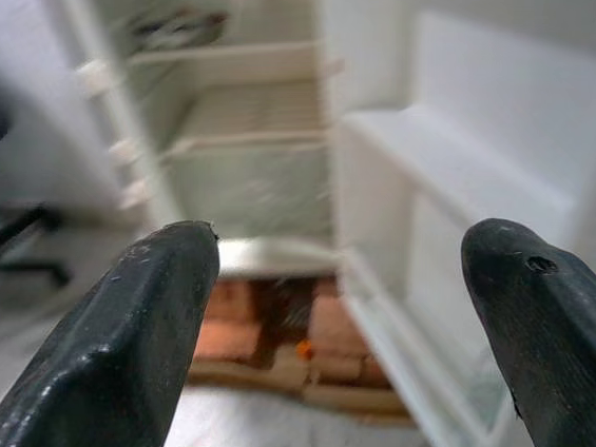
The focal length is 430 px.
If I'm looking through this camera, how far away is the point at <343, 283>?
It's about 70.4 centimetres away.

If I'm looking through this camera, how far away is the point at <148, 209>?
It's about 79.5 centimetres away.

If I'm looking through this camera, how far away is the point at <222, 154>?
It's about 81.4 centimetres away.

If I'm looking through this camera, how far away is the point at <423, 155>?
It's about 40.9 centimetres away.

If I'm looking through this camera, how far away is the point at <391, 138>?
It's about 44.7 centimetres away.

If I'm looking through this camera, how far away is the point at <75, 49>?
It's about 60.8 centimetres away.

